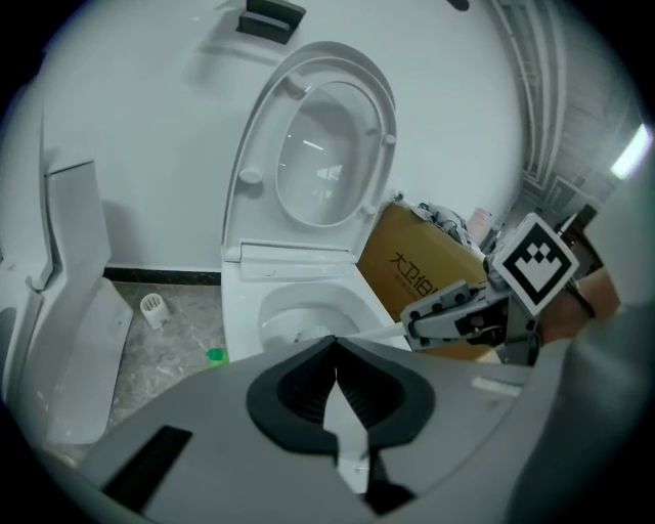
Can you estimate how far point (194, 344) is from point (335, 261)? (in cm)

62.1 centimetres

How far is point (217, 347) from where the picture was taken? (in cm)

47.1 centimetres

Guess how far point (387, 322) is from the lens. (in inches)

13.5 inches

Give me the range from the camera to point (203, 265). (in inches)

23.5 inches

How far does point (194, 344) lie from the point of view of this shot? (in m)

0.439 metres

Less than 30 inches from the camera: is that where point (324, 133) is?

yep

